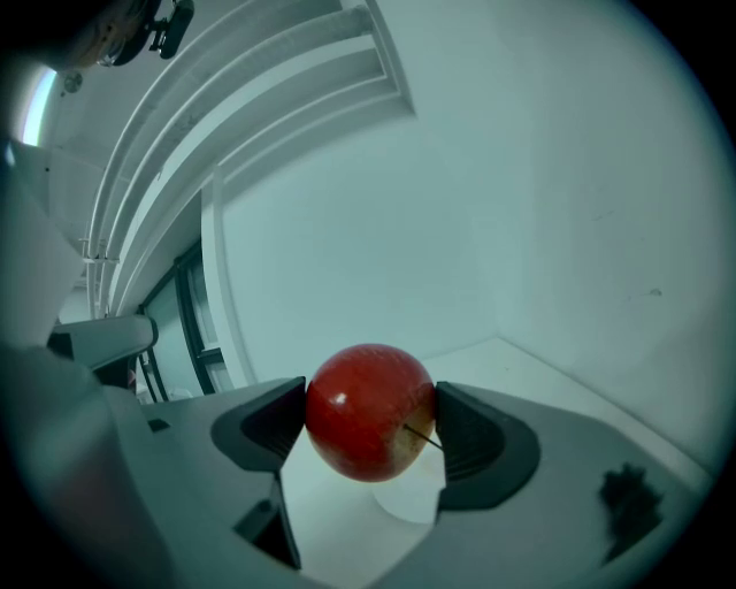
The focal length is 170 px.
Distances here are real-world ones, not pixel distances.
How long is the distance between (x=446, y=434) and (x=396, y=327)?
0.467 meters

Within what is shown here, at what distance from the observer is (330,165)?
1.736ft

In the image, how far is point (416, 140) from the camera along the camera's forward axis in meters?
0.481

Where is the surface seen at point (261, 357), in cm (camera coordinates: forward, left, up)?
(60.9, 43.6, -25.4)

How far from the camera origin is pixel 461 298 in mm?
494

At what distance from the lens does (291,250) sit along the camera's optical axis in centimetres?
56.6

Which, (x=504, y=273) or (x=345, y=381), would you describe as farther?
(x=504, y=273)

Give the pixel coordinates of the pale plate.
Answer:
(397, 504)

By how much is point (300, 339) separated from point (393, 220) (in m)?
0.508

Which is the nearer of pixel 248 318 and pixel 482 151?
pixel 482 151

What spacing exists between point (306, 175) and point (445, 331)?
28.49 inches

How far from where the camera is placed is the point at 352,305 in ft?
1.788

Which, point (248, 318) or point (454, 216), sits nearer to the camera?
point (454, 216)

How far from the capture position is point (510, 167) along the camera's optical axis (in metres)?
0.236

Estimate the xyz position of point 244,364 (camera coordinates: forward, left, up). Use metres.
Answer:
(0.594, 0.517, -0.288)

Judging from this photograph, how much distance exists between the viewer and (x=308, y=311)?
1.863ft

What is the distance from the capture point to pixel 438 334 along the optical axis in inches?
20.07

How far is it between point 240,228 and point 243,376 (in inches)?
24.07
